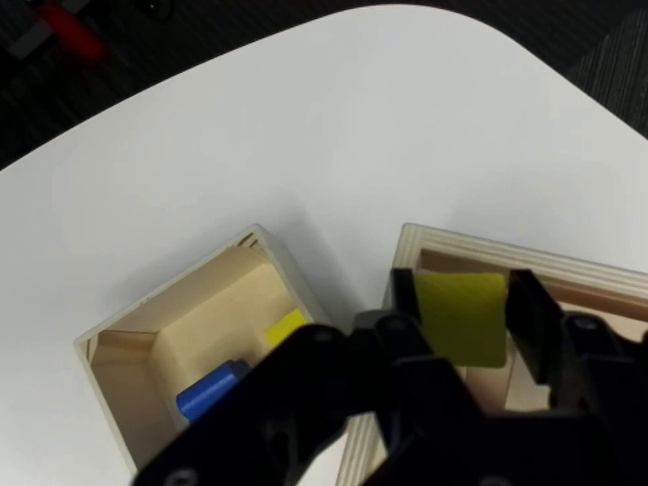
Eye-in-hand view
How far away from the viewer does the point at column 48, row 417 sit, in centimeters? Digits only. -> 37.6
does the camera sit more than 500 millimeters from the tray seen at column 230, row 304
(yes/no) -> no
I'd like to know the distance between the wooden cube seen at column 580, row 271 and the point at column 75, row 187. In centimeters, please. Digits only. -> 37.6
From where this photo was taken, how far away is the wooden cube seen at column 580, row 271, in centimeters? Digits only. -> 18.7
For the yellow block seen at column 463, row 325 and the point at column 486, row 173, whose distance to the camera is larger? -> point at column 486, row 173
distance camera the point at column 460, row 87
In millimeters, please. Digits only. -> 364
